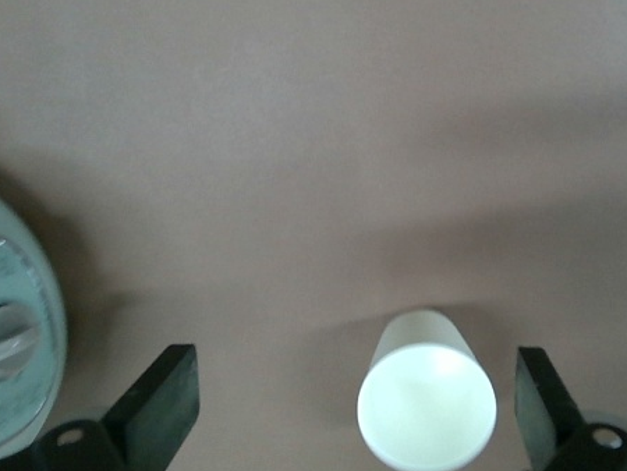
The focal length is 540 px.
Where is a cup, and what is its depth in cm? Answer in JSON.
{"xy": [428, 408], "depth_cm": 30.0}
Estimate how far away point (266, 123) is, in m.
0.37
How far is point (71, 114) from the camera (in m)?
0.37
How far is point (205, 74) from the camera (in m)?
0.36
